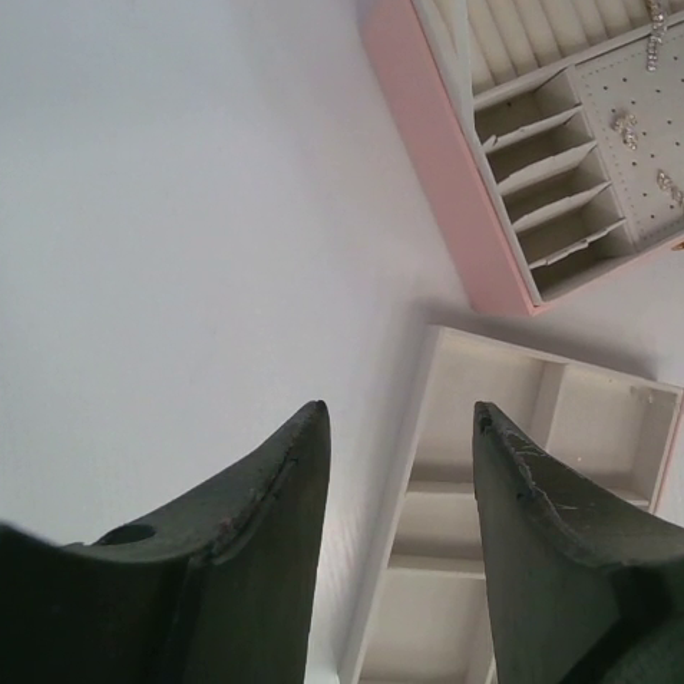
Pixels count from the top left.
- If air were blown at the jewelry at (667, 185) from the photo's middle outward, which way would the jewelry at (667, 185) be pushed, right or left?
- Right.
- Which of the image's two halves, left or right, should you print if you want the jewelry at (667, 185) out of the print?
- Left.
